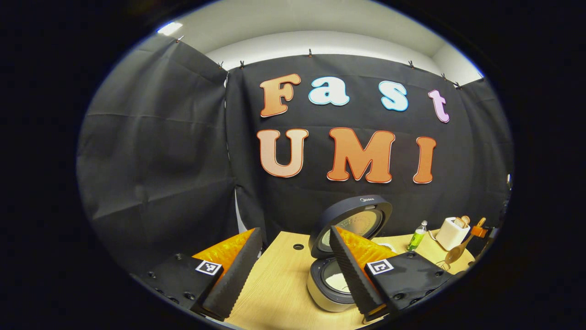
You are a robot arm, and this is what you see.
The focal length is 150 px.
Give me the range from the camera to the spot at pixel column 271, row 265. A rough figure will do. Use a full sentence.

From the lens, the spot at pixel column 271, row 265 is about 20 inches away.

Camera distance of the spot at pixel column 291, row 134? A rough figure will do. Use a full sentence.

The spot at pixel column 291, row 134 sits 32 inches from the camera.

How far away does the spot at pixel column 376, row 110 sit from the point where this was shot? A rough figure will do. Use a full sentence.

The photo places the spot at pixel column 376, row 110 at a depth of 26 inches.

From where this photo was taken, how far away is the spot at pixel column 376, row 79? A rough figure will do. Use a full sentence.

Along the camera's viewing axis, the spot at pixel column 376, row 79 is 25 inches out.

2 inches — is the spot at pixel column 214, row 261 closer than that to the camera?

No.

